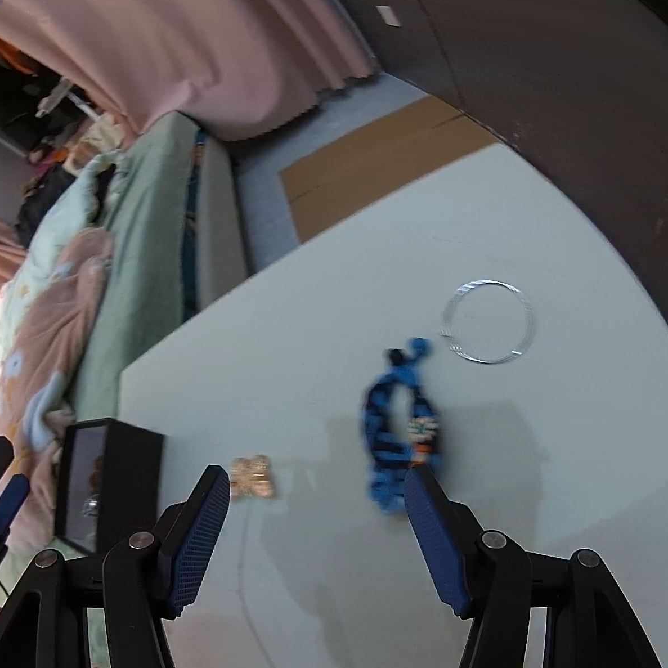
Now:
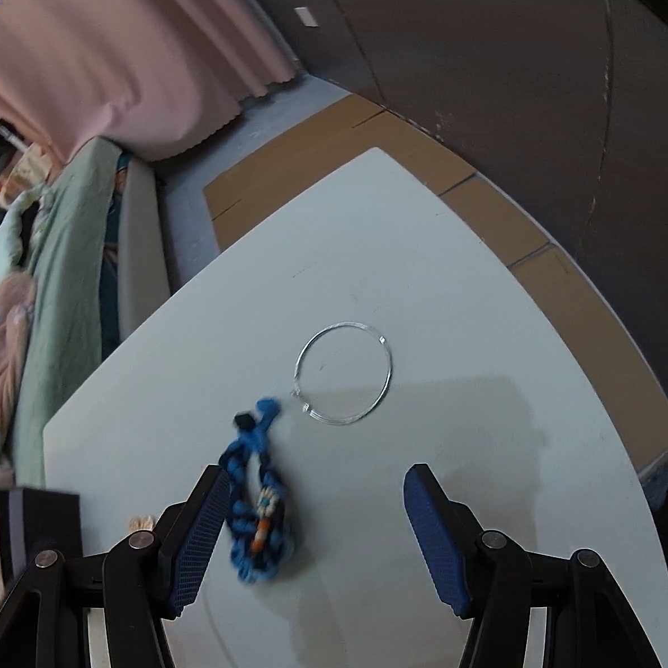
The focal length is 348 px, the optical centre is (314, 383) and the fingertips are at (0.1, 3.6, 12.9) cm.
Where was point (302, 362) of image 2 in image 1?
[450, 309]
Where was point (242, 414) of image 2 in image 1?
[391, 350]
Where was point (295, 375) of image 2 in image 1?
[443, 319]
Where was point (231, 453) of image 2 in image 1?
[377, 386]
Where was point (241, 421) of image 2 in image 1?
[392, 355]
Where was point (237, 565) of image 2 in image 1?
[380, 495]
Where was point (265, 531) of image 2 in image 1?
[425, 454]
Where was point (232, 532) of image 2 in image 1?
[375, 461]
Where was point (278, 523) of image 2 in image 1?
[436, 447]
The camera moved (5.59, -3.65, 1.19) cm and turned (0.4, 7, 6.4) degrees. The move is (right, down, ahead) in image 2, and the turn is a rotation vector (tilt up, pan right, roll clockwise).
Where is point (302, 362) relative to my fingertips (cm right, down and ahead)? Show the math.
Same point in image 1: (450, 309)
Lens distortion: too large to triangulate
Depth: about 18.1 cm
Right of the camera = (x - centre x) * depth / focal length = (302 - 314) * 18.1 / 348 = -0.6 cm
Down from the camera = (y - centre y) * depth / focal length = (362 - 383) * 18.1 / 348 = -1.1 cm
Offset = (right, down, depth) - fingertips = (-0.6, -1.1, 18.1) - (0.1, 3.6, 12.9) = (-0.7, -4.7, 5.2) cm
Would closing now pinch that exact spot? no
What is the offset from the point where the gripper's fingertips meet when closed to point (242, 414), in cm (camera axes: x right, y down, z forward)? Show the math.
Same point in image 1: (391, 350)
Lens distortion: small
Without the rotation = (391, 350) rotated by (-0.4, -7, -6.4) degrees = (344, 347)
Disparity in x = 344 - 242 = 102 px
Pixels from centre = 344 - 314 = 30 px
Depth = (focal length * move right - pixels from centre * move ahead) / disparity = (348 * 5.59 - 30 * 1.19) / 102 = (1945.32 - 35.7) / 102 = 1909.62 / 102 = 18.7 cm
Right of the camera = (x - centre x) * depth / focal length = (242 - 314) * 18.7 / 348 = -3.9 cm
Down from the camera = (y - centre y) * depth / focal length = (414 - 383) * 18.7 / 348 = 1.7 cm
Offset = (right, down, depth) - fingertips = (-3.9, 1.7, 18.7) - (0.1, 3.6, 12.9) = (-4.0, -1.9, 5.8) cm
Would closing now pinch that exact spot? no
